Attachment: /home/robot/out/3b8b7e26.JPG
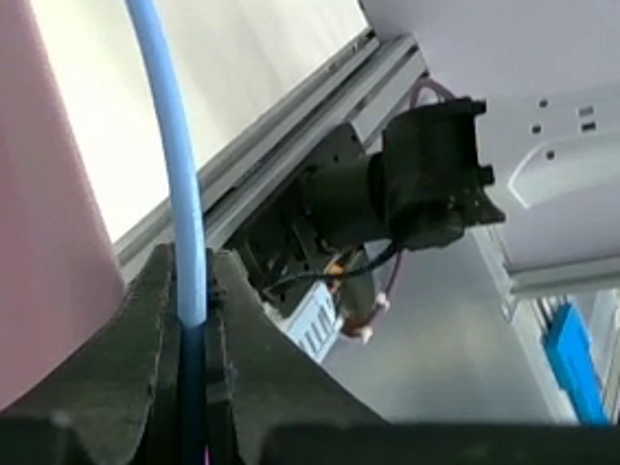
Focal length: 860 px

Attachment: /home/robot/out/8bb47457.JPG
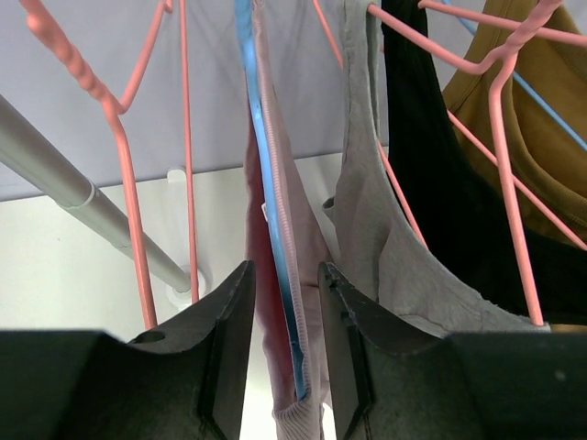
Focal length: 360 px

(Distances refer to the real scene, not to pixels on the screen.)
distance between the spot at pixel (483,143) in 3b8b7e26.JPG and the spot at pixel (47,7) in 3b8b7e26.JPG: 279 mm
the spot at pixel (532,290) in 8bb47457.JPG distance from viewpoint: 152 mm
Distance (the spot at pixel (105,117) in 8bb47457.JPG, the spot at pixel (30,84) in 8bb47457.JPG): 77 mm
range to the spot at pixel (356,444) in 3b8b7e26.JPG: 35 mm
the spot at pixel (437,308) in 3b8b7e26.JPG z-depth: 800 mm
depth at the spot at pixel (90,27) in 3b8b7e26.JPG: 492 mm
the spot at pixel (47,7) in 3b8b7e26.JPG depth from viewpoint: 464 mm
